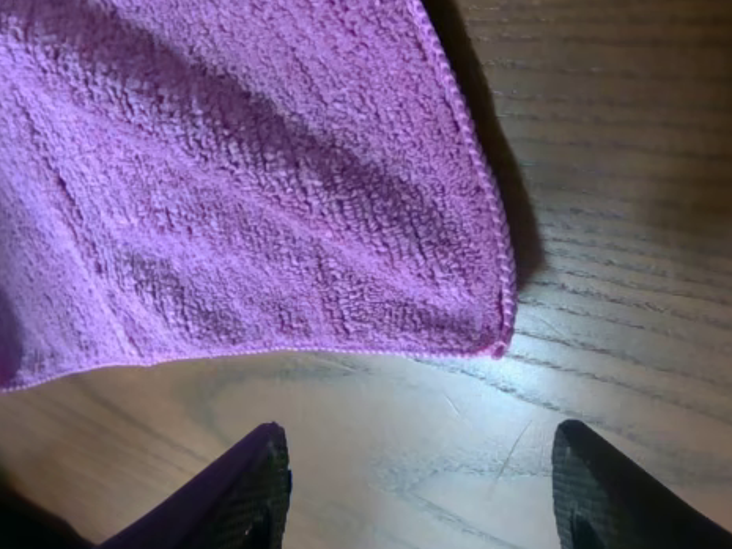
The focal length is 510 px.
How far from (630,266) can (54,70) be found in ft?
0.544

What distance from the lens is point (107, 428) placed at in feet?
0.899

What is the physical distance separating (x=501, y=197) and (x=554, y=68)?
0.032m

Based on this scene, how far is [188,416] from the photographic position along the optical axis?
9.21 inches

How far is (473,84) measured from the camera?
119mm

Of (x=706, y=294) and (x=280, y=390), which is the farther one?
(x=280, y=390)

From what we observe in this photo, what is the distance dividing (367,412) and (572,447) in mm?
107

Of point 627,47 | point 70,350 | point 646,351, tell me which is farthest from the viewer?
point 70,350

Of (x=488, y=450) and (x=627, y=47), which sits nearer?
(x=627, y=47)

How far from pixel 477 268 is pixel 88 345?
0.189m

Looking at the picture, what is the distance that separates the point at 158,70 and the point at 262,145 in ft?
0.129

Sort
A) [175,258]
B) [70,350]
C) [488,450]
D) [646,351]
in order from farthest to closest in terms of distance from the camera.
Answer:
[70,350]
[175,258]
[488,450]
[646,351]

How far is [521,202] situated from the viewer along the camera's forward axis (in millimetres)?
124

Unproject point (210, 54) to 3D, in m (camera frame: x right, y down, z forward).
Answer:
(-0.044, -0.062, 0.149)

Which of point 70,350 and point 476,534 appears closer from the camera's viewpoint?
point 476,534

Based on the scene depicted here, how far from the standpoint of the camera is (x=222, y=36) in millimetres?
145

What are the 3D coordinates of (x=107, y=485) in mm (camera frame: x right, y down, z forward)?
(-145, 120, 303)

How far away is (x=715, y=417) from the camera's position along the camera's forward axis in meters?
0.121

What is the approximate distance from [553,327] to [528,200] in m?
0.036

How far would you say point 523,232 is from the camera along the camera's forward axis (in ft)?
0.416

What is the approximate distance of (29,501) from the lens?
0.370m

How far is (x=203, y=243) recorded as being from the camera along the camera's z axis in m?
0.180

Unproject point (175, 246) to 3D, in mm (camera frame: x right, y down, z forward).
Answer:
(-67, -10, 189)
